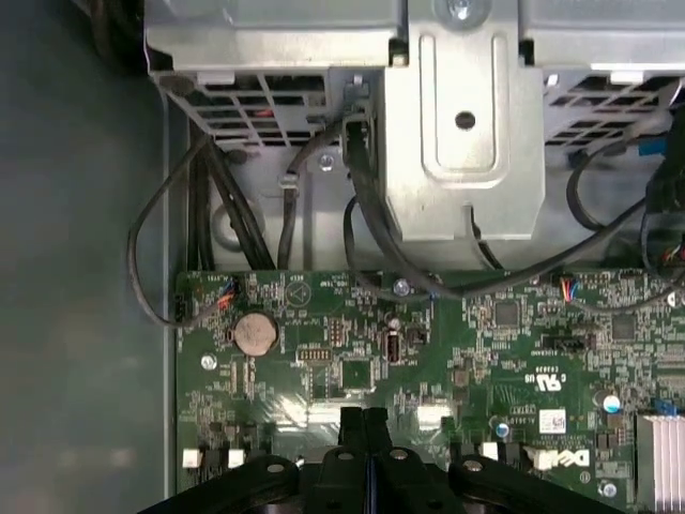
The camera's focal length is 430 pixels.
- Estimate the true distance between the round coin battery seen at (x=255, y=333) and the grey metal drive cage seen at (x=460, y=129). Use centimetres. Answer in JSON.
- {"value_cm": 12.9}
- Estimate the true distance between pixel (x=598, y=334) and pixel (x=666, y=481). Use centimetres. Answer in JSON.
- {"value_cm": 7.2}
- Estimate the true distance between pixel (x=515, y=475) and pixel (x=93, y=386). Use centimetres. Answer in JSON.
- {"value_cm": 13.2}
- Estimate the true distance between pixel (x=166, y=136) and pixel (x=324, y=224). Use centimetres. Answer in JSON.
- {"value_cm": 8.7}
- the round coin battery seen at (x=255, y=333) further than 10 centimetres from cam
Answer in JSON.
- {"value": true}
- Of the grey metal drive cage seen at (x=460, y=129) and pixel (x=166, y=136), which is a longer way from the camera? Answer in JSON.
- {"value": "pixel (x=166, y=136)"}
